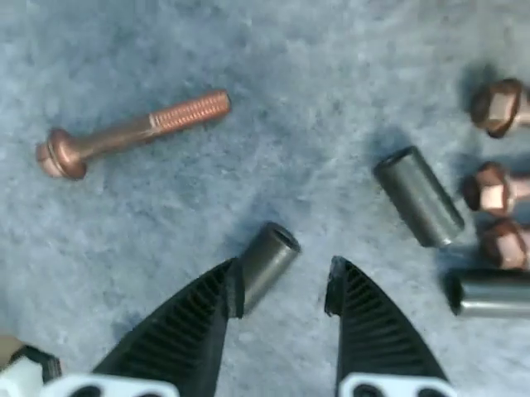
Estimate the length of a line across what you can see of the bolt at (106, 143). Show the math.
Actual span ≈ 6.9 cm
Endpoints: (37, 160), (219, 117)
Apparent span = √((219 - 37)² + (160 - 117)²) = 187 px
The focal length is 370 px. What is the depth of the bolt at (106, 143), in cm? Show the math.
Depth = focal length · actual span / apparent span = 370 · 6.9 / 187 = 13.7 cm
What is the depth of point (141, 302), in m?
0.161
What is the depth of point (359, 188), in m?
0.143
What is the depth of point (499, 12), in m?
0.127
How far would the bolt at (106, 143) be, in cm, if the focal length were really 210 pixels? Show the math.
Depth = focal length · actual span / apparent span = 210 · 6.9 / 187 = 7.7 cm
